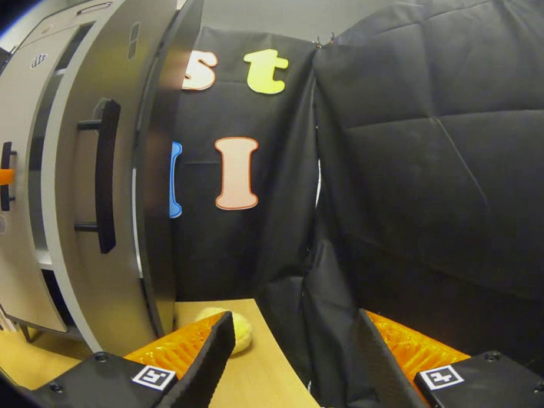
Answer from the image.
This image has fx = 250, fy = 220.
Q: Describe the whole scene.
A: A grey unit with dark handles stands on the left, next to black fabric hung as a backdrop with colourful letter shapes on it. Below is a light wood-coloured surface with a rounded yellow object, partly hidden by the gripper. The gripper's two black fingers with orange pads and square markers reach in from the bottom.
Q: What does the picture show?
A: A two-fingered gripper with orange pads faces a grey cabinet-like unit with dark handles, beside black fabric with colourful letters on it.
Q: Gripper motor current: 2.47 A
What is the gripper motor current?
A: 2.47 A
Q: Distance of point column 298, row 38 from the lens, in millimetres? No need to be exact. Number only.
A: 995
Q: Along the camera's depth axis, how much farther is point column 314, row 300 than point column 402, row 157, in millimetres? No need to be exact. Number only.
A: 404
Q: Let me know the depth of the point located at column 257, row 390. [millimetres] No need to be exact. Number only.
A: 415
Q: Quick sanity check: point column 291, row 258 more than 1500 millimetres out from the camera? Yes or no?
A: No
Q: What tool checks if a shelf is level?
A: A spirit level
